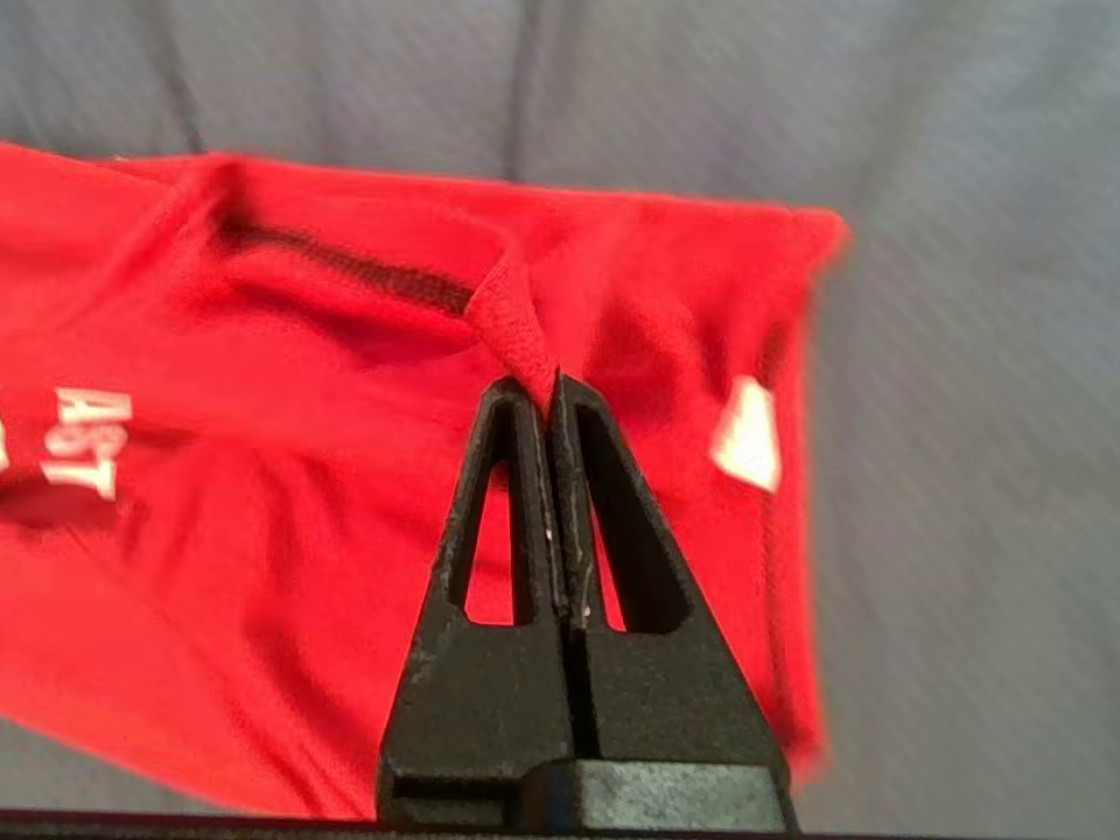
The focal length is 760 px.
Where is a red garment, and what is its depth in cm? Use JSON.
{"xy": [214, 550], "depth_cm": 23.7}
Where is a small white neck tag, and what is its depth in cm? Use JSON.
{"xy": [748, 436], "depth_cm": 22.5}
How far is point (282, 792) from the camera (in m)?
0.216
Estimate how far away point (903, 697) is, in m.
0.214
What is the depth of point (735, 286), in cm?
23.4
